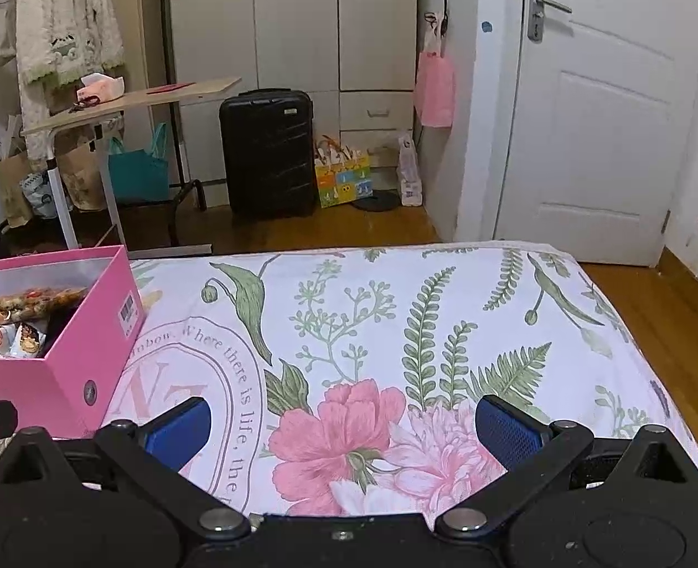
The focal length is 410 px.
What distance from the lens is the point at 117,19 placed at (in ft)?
4.310

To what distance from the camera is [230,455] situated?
12.75 inches

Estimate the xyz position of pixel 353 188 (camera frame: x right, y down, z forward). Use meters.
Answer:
(0.021, -0.431, 1.822)

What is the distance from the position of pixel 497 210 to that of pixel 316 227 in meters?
0.711

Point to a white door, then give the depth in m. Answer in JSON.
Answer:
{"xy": [608, 106], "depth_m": 1.127}

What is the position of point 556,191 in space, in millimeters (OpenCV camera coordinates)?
(736, -336, 1310)

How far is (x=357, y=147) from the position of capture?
1.810 m

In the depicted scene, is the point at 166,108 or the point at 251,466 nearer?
the point at 251,466

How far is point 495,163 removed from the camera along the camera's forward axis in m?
1.266

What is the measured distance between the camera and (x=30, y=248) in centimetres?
145.5

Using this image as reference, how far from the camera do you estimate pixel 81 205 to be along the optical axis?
144.1 cm

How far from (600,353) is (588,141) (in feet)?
3.730

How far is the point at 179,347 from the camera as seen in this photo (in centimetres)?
43.9

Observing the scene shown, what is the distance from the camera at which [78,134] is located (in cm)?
137.9

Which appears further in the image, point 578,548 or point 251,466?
point 251,466

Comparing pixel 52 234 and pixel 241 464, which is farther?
pixel 52 234

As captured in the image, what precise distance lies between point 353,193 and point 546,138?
2.940ft

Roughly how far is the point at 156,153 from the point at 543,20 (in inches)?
58.47
